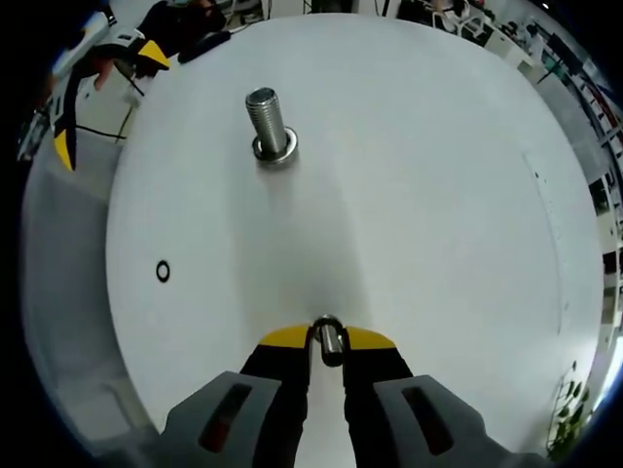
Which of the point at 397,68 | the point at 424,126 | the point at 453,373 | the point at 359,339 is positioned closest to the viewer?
the point at 359,339

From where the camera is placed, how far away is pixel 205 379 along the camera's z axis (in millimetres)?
122

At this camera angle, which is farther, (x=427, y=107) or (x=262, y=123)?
(x=427, y=107)

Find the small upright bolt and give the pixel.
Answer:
[329,336]

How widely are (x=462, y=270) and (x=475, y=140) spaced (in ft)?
0.509

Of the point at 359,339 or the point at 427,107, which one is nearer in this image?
the point at 359,339

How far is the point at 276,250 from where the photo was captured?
0.144m

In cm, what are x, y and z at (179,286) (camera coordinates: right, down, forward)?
(-11.3, 3.8, 13.7)

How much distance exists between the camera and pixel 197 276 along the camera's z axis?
139 mm

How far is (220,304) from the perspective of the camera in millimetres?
135

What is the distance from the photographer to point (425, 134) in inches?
6.52

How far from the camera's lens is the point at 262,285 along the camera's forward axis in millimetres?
139

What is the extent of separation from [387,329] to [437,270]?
0.059 metres

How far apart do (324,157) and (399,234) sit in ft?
0.276

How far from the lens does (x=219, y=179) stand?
155 millimetres

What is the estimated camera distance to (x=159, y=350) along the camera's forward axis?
12.5 centimetres

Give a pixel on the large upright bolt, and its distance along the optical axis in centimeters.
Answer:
[269, 112], 10.1 centimeters

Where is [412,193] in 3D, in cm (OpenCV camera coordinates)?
(7.6, -3.7, 15.2)

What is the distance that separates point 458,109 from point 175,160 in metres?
0.330
